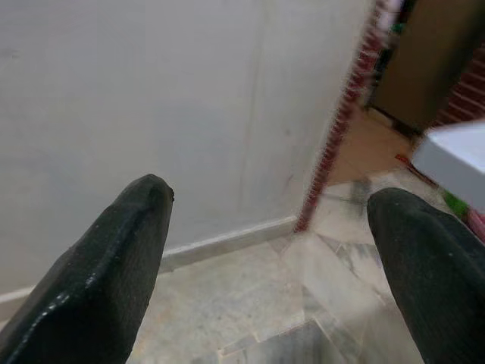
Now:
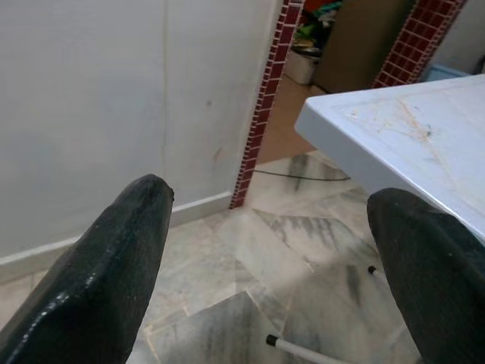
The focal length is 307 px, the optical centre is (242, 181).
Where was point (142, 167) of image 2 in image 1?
[219, 190]
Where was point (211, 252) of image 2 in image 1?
[278, 277]
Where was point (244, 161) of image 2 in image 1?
[312, 185]
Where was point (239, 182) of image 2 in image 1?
[304, 206]
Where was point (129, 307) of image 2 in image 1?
on the gripper
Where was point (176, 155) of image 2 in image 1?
[250, 180]
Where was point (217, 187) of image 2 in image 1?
[284, 211]
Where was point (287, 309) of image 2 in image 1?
[360, 344]
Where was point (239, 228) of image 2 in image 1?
[305, 254]
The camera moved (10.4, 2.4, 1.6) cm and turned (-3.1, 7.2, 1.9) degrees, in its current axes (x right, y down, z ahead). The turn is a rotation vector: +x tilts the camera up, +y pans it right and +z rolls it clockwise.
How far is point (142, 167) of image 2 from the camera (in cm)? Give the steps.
Same point in image 1: (219, 190)
Lens distortion: small
Corrected for the turn = (219, 190) rotated by (3.1, -7.2, -1.9) degrees = (180, 175)
Shift in x = 180 - 142 = 38 px
Pixels from centre = 180 - 242 = -62 px
Depth = (focal length · move right - pixels from centre · move ahead) / shift = (307 · 10.4 - (-62) · 1.6) / 38 = (3192.8 - (-99.2)) / 38 = 3292 / 38 = 86.6 cm
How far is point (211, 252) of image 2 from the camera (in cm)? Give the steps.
Same point in image 1: (278, 277)
Lens distortion: small
Corrected for the turn = (278, 277) rotated by (3.1, -7.2, -1.9) degrees = (242, 258)
Shift in x = 242 - 211 = 31 px
Pixels from centre = 242 - 242 = 0 px
Depth = (focal length · move right - pixels from centre · move ahead) / shift = (307 · 10.4 - 0 · 1.6) / 31 = (3192.8 - 0) / 31 = 3192.8 / 31 = 103.0 cm
